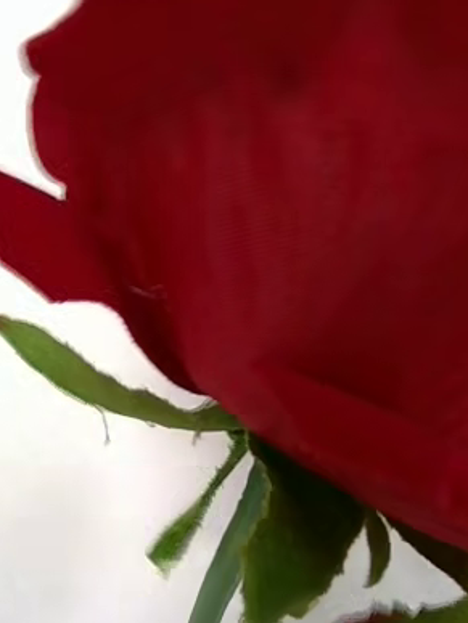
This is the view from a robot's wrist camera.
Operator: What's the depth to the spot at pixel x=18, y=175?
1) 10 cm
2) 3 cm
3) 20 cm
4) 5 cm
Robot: 3
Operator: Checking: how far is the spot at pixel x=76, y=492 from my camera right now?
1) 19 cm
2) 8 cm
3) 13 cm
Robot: 1
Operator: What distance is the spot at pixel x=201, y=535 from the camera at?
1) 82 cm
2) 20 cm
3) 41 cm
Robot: 2
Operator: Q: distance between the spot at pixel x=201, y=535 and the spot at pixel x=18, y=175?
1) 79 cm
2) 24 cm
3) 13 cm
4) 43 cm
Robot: 3
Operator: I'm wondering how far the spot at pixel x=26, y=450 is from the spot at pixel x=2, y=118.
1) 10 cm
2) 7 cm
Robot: 1
